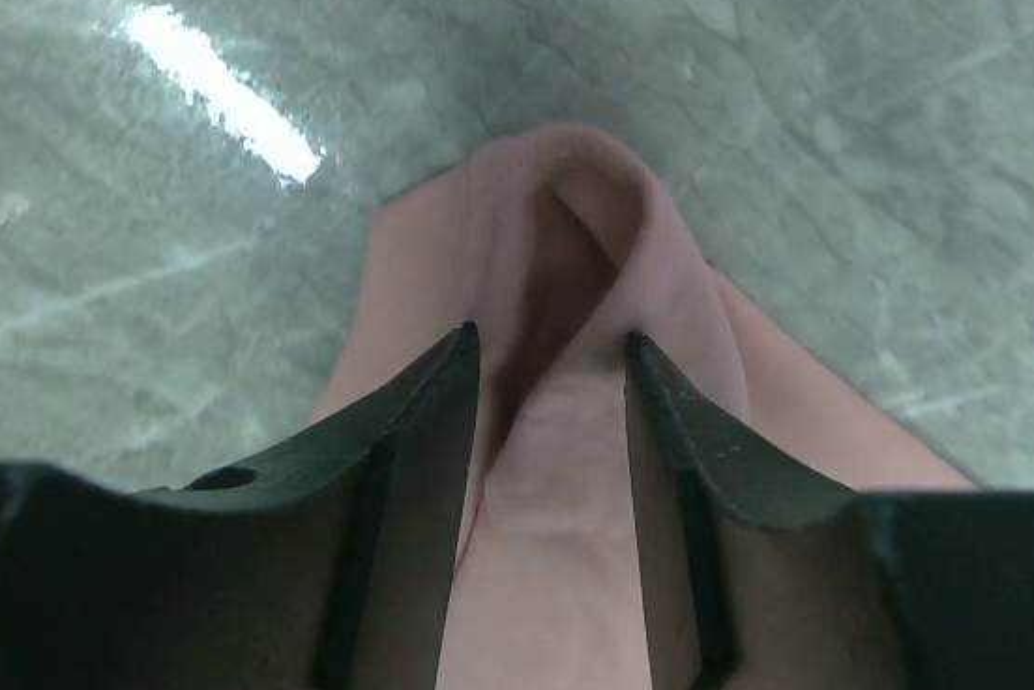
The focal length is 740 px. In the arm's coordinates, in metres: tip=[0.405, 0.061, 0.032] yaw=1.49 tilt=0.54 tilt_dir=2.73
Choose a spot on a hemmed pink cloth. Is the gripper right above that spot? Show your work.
Hemmed pink cloth: at (551, 242)
Where the gripper would land: (541, 318)
Error right in the image ≈ 0.003 m
Error up in the image ≈ 0.017 m
Image right, in the arm's axes = (cos(yaw), sin(yaw)) = (cos(1.49), sin(1.49)) = (0.081, 0.997)
Image up, in the arm's axes = (-sin(yaw), cos(yaw)) = (-0.997, 0.081)
Move = error right × image right + error up × image up = 0.003 × (0.081, 0.997) + 0.017 × (-0.997, 0.081) = (-0.017, 0.004) m
New position = tip + move = (0.405, 0.061) + (-0.017, 0.004) = (0.388, 0.065) m
Length of the move = √((-0.017)² + 0.004²) = 0.017 m
Lined up (within 0.02 m)? 0.017 < 0.02, so yes
